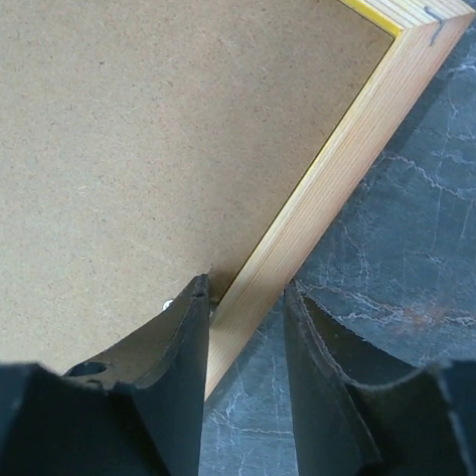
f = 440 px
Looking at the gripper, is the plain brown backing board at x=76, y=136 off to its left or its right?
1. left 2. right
1
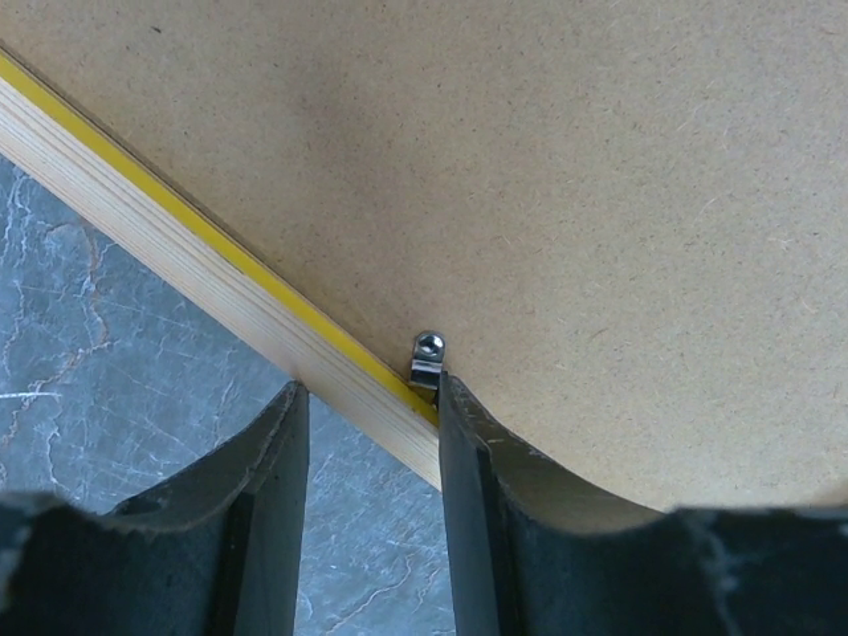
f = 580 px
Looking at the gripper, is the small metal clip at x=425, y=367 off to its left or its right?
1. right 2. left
1
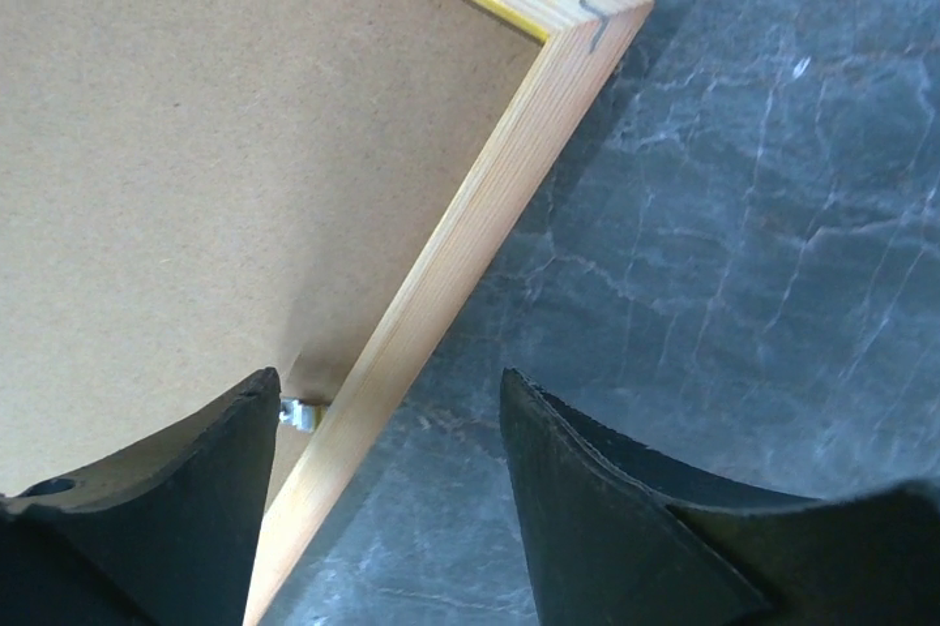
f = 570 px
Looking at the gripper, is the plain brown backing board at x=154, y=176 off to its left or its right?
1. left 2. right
1
